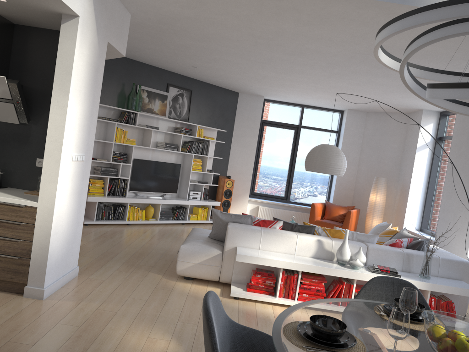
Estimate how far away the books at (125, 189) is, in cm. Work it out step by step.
Opposite edges: (125, 179), (124, 196)
Physical size ~ 32.2 cm
Size in the image = sqrt((125 - 124)**2 + (196 - 179)**2) = 17 px
Focal length ~ 410 px
Depth = focal length * physical size / size in the image = 410 * 32.2 / 17 = 776.6 cm
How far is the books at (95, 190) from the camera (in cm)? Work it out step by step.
Opposite edges: (88, 190), (103, 191)
Physical size ~ 26.5 cm
Size in the image = sqrt((103 - 88)**2 + (191 - 190)**2) = 15 px
Depth = focal length * physical size / size in the image = 410 * 26.5 / 15 = 724.3 cm
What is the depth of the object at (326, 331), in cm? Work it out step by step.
Opposite edges: (297, 325), (356, 342)
Physical size ~ 26.8 cm
Size in the image = sqrt((356 - 297)**2 + (342 - 325)**2) = 61 px
Depth = focal length * physical size / size in the image = 410 * 26.8 / 61 = 180.1 cm
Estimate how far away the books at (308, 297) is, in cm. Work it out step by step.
Opposite edges: (297, 297), (323, 298)
Physical size ~ 28.4 cm
Size in the image = sqrt((323 - 297)**2 + (298 - 297)**2) = 26 px
Depth = focal length * physical size / size in the image = 410 * 28.4 / 26 = 447.8 cm
